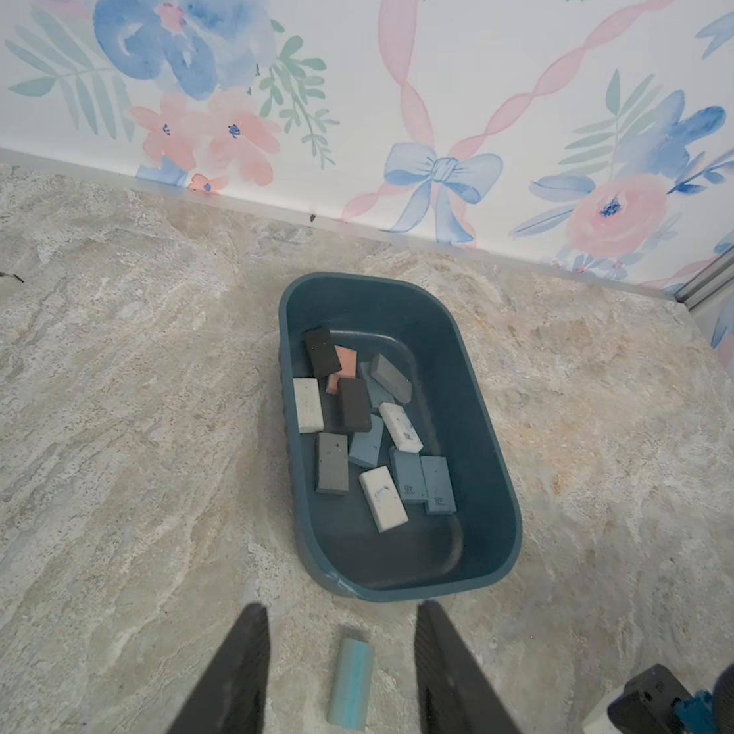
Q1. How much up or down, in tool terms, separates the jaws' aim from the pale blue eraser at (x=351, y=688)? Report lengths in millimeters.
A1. down 202 mm

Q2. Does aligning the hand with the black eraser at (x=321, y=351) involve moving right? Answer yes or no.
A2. no

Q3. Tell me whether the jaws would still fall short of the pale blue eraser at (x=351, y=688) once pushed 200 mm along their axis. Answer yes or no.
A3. no

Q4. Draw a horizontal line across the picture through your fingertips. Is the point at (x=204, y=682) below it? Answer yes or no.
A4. yes

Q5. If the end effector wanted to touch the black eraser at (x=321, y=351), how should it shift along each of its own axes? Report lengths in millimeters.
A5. left 21 mm, down 79 mm, forward 298 mm

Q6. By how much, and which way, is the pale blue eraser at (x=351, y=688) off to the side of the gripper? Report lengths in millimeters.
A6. right 4 mm

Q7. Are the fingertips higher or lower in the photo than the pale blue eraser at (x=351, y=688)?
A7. higher

